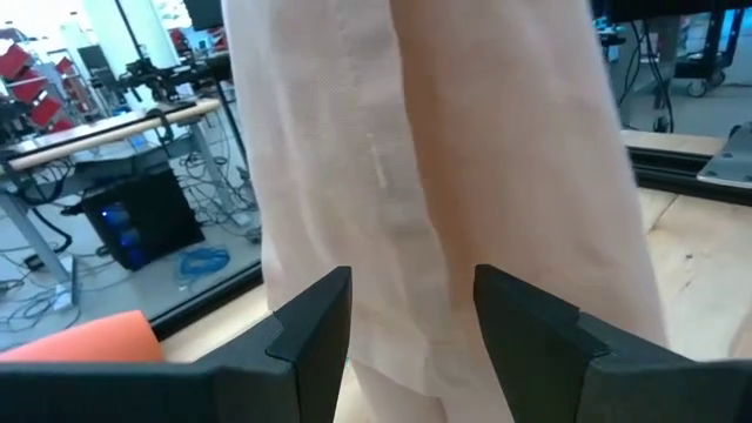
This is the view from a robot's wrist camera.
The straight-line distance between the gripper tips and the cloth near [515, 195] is four centimetres.
